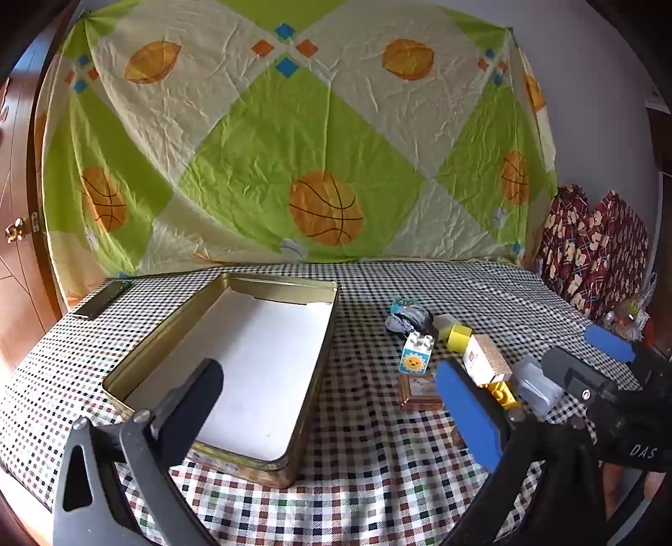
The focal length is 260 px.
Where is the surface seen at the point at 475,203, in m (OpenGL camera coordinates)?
(0.376, 0.213, -0.557)

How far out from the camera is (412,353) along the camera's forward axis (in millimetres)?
267

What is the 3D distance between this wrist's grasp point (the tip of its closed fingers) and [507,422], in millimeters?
93

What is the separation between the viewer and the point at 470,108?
448 millimetres

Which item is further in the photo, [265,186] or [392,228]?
[392,228]

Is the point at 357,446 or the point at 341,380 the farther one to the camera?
the point at 341,380

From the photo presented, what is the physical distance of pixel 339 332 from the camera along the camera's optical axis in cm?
35.5

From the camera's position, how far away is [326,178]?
48.0 centimetres

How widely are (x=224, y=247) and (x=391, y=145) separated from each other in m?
0.423

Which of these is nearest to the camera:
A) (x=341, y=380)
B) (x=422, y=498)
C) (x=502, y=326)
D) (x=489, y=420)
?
(x=489, y=420)

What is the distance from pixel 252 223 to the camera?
503mm

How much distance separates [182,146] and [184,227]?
0.578 ft

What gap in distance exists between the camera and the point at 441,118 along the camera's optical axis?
0.456 m

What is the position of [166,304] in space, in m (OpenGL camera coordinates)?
(-0.295, -0.031, -0.401)

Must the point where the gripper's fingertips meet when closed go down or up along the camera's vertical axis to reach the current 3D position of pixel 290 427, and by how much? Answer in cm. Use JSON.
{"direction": "down", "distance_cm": 9.0}

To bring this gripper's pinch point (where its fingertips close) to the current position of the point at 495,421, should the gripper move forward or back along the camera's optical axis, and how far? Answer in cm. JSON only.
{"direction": "back", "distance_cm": 7.0}

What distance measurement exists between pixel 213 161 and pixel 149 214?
189 mm

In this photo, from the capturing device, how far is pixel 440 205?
547mm

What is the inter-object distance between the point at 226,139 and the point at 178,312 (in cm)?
33.5

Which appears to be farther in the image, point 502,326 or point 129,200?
point 129,200

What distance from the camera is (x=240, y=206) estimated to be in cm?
47.8

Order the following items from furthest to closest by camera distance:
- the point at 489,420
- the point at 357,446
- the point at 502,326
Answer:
the point at 502,326, the point at 357,446, the point at 489,420

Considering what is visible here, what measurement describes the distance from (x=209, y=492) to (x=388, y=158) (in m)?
0.595

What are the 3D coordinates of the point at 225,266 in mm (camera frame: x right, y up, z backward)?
(-233, 46, -550)

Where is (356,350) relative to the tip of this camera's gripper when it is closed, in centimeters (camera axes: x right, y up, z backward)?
(3.6, -4.5, -19.0)

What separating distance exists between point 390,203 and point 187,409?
0.537 metres

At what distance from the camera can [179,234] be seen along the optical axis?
48.4 cm
